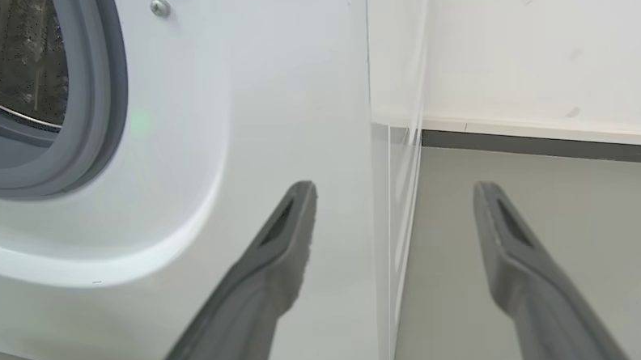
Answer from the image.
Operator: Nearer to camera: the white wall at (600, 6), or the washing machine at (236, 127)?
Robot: The washing machine is the nearer one.
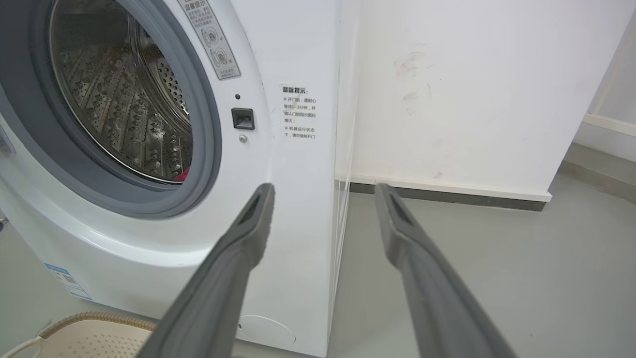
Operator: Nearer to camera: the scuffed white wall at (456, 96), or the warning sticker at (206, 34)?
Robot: The warning sticker is the nearer one.
